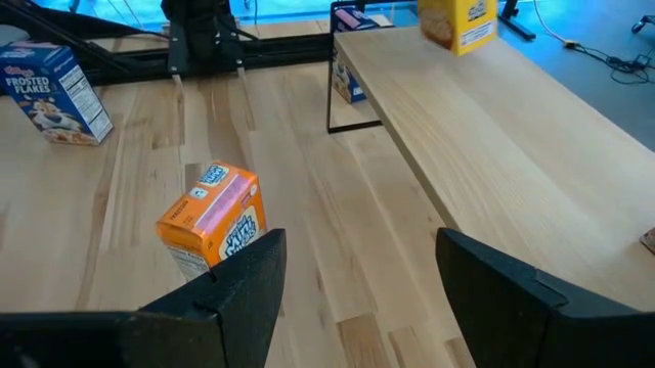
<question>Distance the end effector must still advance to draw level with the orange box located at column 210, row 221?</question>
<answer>Approx. 11.3 cm</answer>
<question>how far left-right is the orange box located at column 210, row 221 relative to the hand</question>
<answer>Left by 9.8 cm</answer>
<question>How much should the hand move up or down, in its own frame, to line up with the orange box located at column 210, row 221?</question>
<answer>Down by 5.1 cm</answer>
